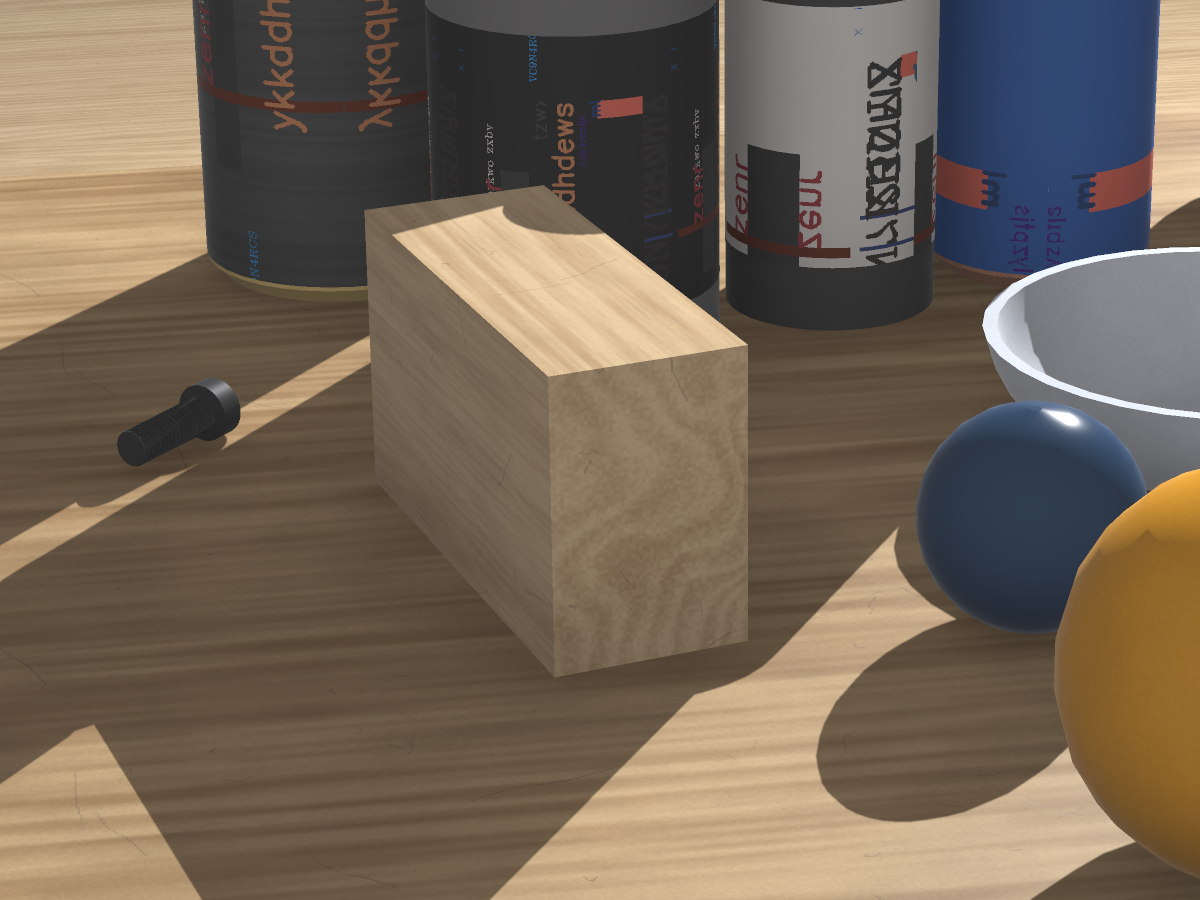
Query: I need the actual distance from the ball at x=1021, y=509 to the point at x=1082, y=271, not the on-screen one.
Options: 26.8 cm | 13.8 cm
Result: 13.8 cm
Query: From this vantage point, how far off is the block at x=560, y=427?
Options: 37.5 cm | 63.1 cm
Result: 63.1 cm
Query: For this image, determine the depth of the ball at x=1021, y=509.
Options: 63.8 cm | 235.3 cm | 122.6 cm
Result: 63.8 cm
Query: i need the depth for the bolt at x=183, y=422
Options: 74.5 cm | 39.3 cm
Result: 74.5 cm
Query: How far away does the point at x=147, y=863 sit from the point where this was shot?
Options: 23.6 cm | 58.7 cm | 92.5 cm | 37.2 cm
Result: 58.7 cm
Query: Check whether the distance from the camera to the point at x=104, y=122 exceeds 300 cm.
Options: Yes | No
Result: Yes
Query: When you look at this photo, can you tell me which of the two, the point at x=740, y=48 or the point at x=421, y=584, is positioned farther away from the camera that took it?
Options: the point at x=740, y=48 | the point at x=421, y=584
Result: the point at x=740, y=48
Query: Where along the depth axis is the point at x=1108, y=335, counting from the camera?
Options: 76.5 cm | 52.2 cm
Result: 76.5 cm
